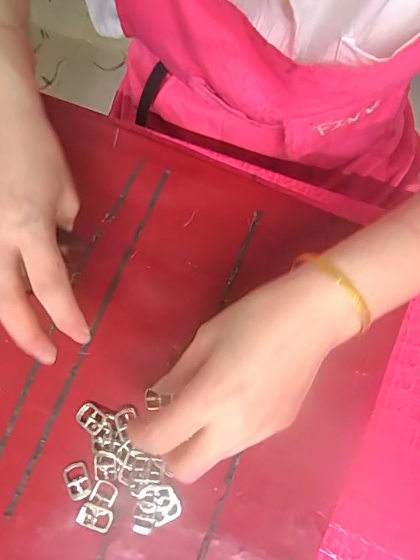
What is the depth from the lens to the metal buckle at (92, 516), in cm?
24.1
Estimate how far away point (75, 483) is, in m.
0.244
